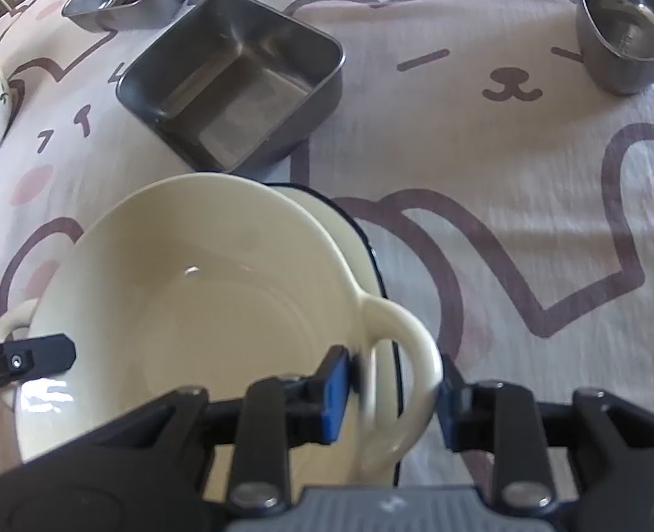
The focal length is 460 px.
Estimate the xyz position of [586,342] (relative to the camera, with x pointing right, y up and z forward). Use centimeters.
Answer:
(12.6, -3.8, 19.5)

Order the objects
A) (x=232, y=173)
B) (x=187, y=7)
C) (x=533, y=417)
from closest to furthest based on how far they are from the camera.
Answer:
(x=533, y=417) → (x=232, y=173) → (x=187, y=7)

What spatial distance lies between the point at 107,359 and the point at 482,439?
0.589ft

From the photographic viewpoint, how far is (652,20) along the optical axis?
226 millimetres

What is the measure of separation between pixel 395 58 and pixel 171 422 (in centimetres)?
26.5

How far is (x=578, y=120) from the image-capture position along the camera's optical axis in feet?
0.756

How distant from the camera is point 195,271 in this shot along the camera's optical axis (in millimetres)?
202

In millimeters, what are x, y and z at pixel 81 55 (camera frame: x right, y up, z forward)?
(-252, 203, 373)

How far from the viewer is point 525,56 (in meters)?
0.253

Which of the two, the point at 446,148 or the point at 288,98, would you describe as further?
the point at 288,98

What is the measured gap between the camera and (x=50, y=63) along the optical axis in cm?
38.8

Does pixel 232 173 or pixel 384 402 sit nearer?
pixel 384 402

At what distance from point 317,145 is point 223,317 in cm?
12.3

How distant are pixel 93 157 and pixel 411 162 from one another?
0.796 feet

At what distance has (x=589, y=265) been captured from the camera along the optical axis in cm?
20.6

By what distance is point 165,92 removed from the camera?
0.295 meters

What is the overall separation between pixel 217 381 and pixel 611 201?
221 millimetres

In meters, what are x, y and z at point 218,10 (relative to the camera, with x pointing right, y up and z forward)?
(-0.082, 0.178, 0.281)

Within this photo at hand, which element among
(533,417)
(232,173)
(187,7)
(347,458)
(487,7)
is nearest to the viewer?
(533,417)

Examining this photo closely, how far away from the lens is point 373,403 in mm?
135

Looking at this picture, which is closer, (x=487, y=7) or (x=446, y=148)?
(x=446, y=148)

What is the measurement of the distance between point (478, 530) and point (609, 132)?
0.254 m

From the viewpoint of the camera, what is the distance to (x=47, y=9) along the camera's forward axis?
441mm
